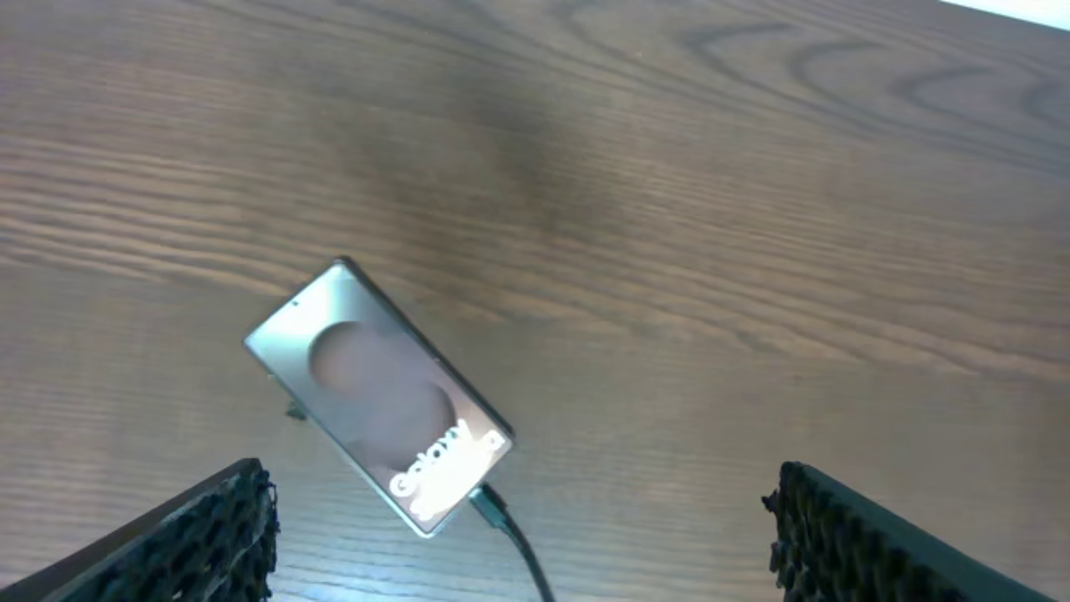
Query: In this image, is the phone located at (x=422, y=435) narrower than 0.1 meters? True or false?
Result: True.
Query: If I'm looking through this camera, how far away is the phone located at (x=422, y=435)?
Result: 33.4 centimeters.
